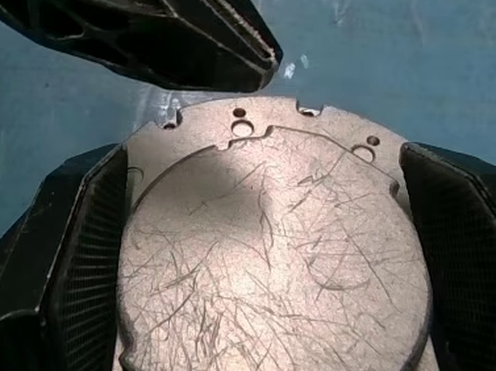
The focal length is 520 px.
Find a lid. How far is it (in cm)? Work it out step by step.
Pixel: (271, 288)
Edges: (120, 261), (424, 261)
Size in pixels = 424 - 120 = 304 px
Actual size ≈ 4.7 cm
Depth = focal length × actual size / size in pixels = 520 × 4.7 / 304 = 8.0 cm
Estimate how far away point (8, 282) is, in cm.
6.2
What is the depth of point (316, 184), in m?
0.09
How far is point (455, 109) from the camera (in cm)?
16.7
